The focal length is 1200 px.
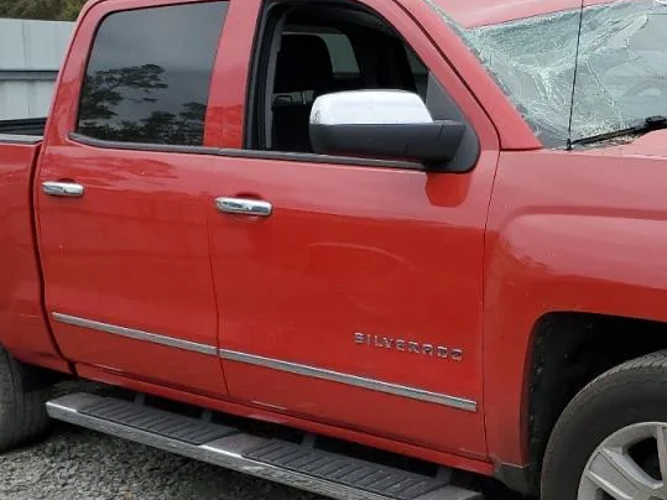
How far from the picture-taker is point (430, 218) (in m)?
3.35

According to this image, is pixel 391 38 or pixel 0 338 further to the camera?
pixel 0 338

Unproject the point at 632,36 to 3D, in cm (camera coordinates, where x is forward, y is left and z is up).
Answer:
(381, -96, 69)

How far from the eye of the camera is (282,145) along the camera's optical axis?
420cm

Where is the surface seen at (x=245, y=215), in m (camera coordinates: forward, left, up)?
(3.89, 0.27, 0.10)

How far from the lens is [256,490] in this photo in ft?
15.7

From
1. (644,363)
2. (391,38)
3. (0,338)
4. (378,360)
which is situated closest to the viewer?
(644,363)

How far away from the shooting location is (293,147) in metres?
4.23

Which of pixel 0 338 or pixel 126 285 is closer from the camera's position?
pixel 126 285

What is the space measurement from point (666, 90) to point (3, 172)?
2.68m

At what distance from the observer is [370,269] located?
11.6 feet

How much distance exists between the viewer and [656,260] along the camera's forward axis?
2.80m

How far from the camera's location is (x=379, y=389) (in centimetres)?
357

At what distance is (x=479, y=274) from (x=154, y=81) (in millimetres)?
1718

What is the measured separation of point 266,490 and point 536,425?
1797mm

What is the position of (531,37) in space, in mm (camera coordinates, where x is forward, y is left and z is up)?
(3652, -601, 644)

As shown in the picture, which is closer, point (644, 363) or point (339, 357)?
point (644, 363)

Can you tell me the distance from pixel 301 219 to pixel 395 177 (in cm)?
38

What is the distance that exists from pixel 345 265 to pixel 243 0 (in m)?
1.09

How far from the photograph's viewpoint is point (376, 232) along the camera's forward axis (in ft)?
11.5

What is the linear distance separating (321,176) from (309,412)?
0.77 metres

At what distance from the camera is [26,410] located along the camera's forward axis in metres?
5.47

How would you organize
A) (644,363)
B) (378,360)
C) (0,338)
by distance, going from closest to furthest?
(644,363)
(378,360)
(0,338)
